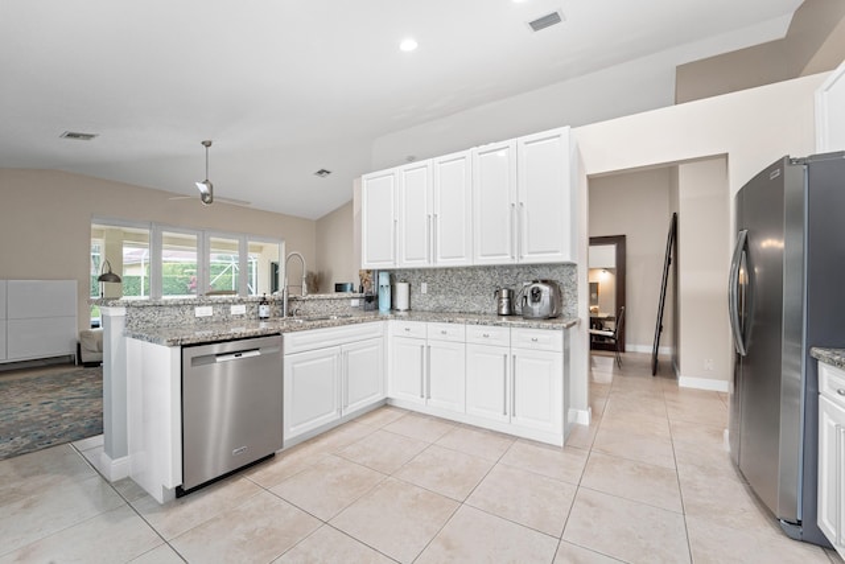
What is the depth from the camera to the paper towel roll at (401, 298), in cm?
410.2
